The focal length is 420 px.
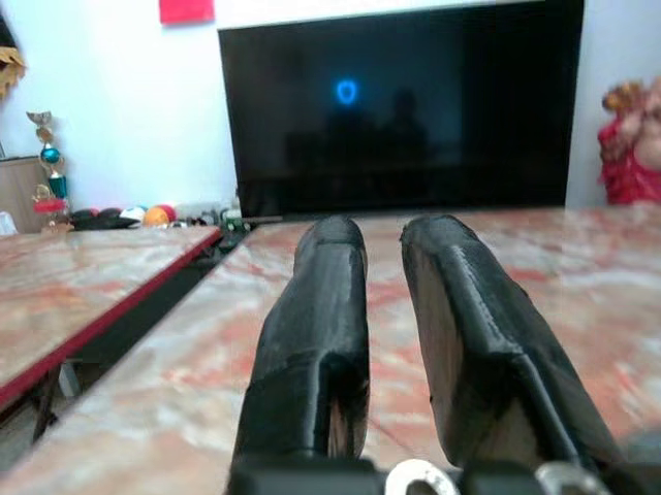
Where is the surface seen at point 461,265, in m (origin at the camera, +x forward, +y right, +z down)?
(0.073, 0.023, 0.004)

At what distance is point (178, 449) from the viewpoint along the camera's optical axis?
305 millimetres

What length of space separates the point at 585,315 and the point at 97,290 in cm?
67.8

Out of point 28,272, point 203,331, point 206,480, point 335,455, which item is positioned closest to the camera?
point 335,455

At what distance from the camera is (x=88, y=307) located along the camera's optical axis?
1.915 feet

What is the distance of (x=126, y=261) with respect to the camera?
2.604 ft

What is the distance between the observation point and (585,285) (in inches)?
20.25

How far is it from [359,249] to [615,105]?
1.47m

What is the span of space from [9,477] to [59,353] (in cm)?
22.5

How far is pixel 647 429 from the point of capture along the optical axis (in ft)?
0.94

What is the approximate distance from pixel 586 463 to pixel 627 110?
1.45 m

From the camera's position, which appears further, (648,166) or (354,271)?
(648,166)

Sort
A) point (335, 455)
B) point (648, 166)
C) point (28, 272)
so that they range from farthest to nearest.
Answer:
point (648, 166) → point (28, 272) → point (335, 455)

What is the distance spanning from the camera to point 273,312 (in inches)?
3.19

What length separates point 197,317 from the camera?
20.42 inches

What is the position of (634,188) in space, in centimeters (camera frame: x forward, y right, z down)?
(121.4, 90.7, -16.5)

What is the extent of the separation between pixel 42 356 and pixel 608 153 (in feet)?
4.57

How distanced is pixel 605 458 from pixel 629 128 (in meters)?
1.38

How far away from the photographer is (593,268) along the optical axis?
1.847 feet

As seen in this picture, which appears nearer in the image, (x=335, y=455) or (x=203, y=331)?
(x=335, y=455)

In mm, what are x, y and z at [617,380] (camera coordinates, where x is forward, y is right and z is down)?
(339, 239, 114)

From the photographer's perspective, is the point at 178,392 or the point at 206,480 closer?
the point at 206,480

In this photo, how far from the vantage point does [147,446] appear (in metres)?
0.31
